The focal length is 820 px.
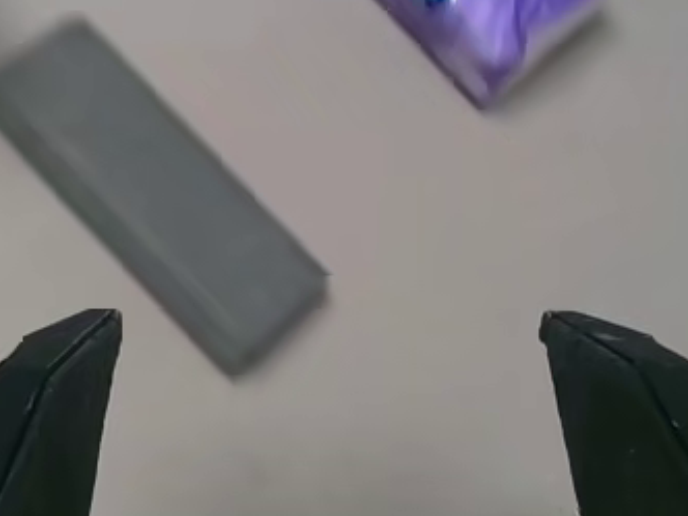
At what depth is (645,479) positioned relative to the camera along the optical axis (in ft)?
0.32

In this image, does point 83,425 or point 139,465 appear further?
point 139,465

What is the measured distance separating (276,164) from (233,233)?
0.191ft

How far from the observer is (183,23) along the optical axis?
1.228 feet

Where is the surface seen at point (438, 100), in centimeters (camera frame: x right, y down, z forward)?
(4.5, -7.7, 41.2)

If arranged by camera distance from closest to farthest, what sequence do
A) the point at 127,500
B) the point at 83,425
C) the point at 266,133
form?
the point at 83,425
the point at 127,500
the point at 266,133

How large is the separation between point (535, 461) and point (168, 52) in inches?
9.57

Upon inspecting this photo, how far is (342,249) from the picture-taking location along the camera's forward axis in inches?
14.40

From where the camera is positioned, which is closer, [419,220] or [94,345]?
[94,345]

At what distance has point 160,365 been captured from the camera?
32.0 centimetres

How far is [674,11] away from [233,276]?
324mm

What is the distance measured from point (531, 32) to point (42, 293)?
0.783ft

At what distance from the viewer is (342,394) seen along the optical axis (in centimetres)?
34.4

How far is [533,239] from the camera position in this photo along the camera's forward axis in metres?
0.40

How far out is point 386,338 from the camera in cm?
35.9

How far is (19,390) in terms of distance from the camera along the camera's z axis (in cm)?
9.2

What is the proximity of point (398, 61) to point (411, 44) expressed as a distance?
13 mm

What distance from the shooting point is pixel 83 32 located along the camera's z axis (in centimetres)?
33.1

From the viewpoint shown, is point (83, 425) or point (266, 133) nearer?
point (83, 425)

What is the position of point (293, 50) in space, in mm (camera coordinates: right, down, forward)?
(-25, -99, 391)

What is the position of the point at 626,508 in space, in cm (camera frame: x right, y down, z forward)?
(3.4, 3.0, 10.2)

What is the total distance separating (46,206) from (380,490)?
0.18 metres

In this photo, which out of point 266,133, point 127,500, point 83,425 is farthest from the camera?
point 266,133
